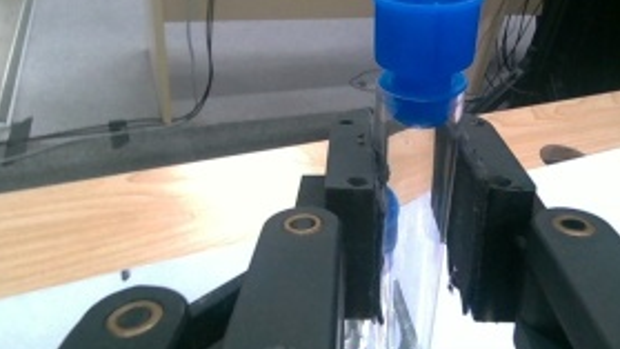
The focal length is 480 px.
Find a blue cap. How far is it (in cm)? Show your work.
Location: (418, 67)
Edge pixels: (376, 53), (474, 53)
Size in the image = 474 − 376 = 98 px
Real size ≈ 1.6 cm
Depth = focal length × real size / size in the image = 480 × 1.6 / 98 = 7.8 cm
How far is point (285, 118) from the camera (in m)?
1.63
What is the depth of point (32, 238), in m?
0.27
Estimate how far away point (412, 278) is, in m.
0.09
